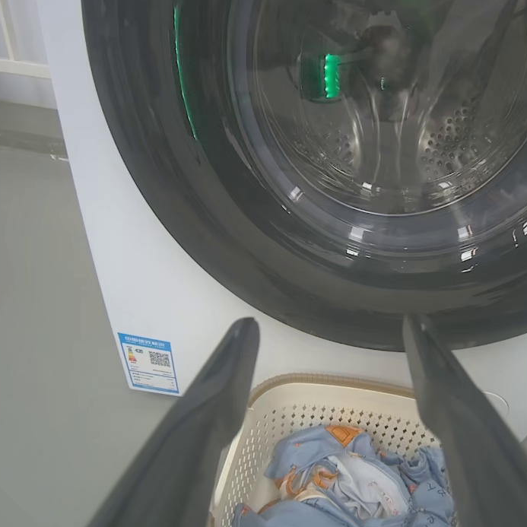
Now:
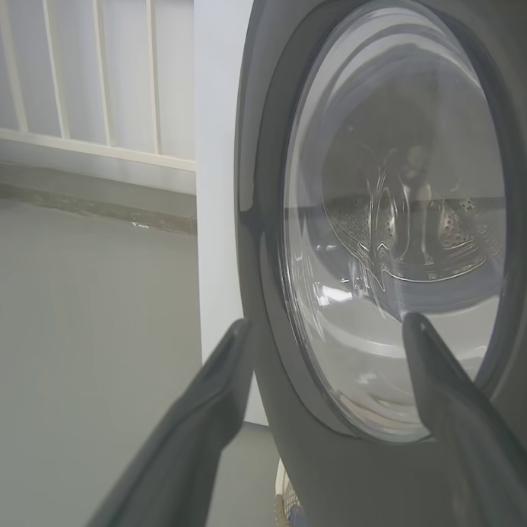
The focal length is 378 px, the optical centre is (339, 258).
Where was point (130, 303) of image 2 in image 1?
[44, 253]
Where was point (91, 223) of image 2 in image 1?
[1, 158]
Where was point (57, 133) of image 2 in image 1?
out of view
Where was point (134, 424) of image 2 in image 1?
[41, 406]
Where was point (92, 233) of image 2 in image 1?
[2, 170]
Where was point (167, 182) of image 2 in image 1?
hidden
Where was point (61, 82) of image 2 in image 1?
out of view
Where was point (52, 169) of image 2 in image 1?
out of view
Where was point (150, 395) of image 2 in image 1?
[65, 367]
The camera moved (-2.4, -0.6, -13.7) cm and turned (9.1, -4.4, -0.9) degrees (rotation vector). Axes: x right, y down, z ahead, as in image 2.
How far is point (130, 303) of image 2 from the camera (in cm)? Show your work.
Match in image 1: (44, 253)
Lens distortion: too large to triangulate
Depth by eye ≈ 91.6 cm
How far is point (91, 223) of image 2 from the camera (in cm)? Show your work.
Match in image 1: (1, 158)
Lens distortion: too large to triangulate
Depth by eye ≈ 126.4 cm
